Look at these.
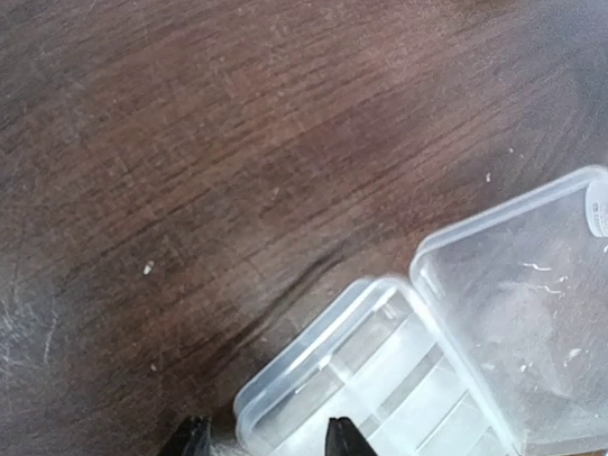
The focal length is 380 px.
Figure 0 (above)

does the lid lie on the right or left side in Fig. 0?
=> right
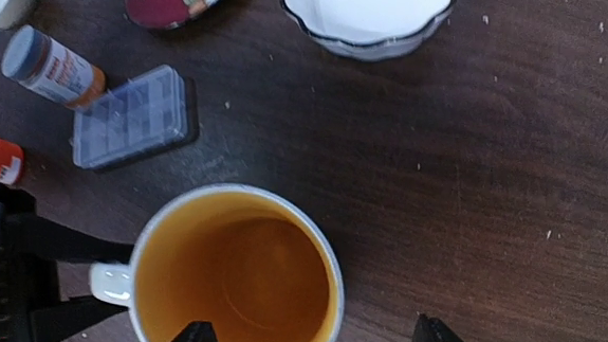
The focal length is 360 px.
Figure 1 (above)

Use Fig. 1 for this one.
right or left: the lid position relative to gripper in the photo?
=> left
